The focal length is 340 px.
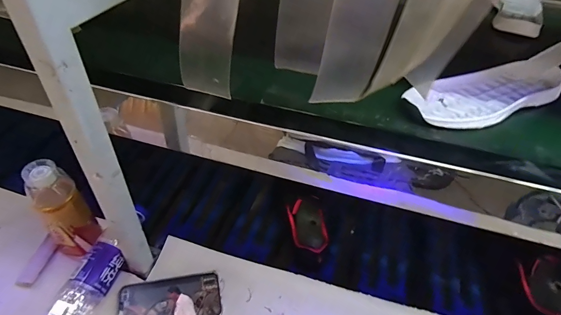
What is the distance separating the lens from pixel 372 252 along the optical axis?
2.407 ft

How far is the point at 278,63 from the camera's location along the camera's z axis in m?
0.336

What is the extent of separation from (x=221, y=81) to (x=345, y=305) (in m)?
0.446

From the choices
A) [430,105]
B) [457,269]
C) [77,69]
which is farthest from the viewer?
[457,269]

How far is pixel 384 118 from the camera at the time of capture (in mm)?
461

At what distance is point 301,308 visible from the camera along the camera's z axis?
0.562 metres

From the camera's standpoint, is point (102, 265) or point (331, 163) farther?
point (331, 163)

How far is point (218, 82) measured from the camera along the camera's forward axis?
288 millimetres

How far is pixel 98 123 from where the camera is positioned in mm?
377

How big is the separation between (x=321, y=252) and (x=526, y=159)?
0.361 meters

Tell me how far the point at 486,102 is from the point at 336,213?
37.6 centimetres

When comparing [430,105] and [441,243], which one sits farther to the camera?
[441,243]

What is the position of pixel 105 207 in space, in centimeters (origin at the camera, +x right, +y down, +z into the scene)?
(-24.0, 6.9, 45.4)

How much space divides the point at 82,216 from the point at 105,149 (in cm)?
24.8

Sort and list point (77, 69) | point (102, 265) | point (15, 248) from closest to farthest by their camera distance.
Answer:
point (77, 69) < point (102, 265) < point (15, 248)

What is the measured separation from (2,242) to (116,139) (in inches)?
11.98

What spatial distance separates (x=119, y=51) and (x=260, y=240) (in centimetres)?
45.9

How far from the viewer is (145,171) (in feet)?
2.839

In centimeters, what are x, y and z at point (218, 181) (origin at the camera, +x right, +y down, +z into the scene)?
(-15.1, 5.8, 81.1)

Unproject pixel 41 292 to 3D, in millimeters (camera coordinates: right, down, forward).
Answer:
(-395, 224, 546)

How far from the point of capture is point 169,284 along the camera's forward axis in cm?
56.7

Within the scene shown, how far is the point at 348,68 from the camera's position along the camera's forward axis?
293 millimetres

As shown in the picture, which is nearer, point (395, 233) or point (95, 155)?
point (95, 155)
